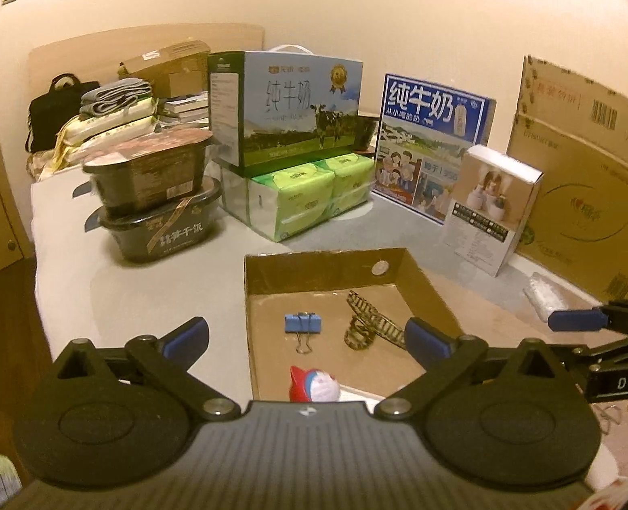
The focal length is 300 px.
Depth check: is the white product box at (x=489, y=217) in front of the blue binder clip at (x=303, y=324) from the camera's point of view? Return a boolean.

false

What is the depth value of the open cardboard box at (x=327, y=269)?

37.9 cm

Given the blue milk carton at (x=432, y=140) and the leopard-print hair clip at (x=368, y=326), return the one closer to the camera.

the leopard-print hair clip

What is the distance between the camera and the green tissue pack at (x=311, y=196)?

48.0 cm

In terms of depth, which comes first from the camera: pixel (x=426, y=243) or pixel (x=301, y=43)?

pixel (x=426, y=243)

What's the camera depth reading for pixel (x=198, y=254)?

44.3 cm

